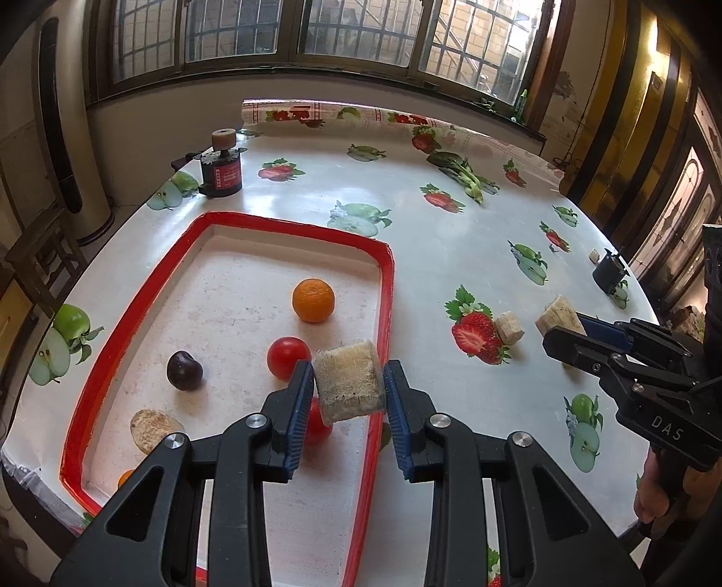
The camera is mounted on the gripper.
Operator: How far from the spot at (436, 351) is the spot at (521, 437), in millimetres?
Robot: 168 millimetres
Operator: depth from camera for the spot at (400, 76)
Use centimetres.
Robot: 103.5 centimetres
